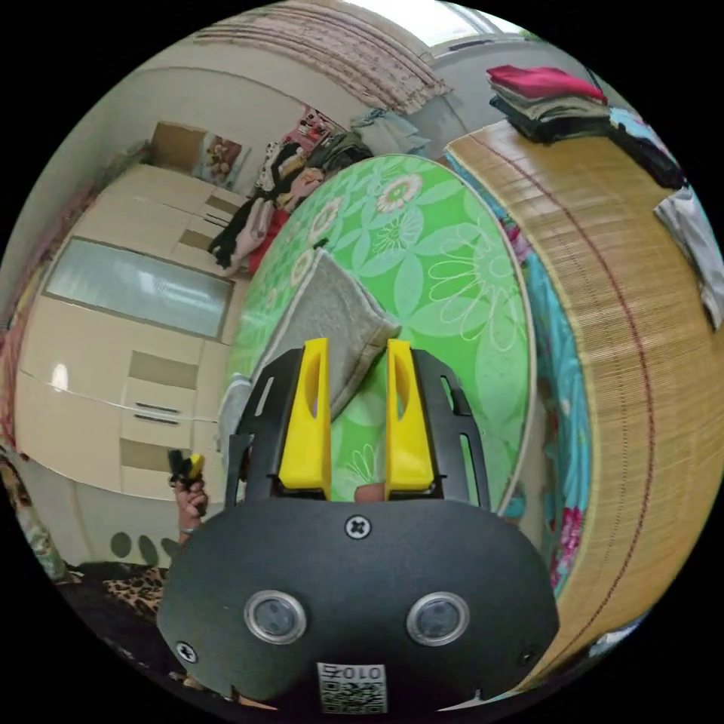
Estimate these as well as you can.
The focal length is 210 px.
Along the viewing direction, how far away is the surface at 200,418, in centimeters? 106.0
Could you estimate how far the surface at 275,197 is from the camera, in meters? 1.163
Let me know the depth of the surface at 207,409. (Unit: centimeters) 110.9
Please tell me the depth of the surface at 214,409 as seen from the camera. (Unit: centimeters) 113.9
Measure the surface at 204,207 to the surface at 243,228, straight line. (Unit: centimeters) 72.5
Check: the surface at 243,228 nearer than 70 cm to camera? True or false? false
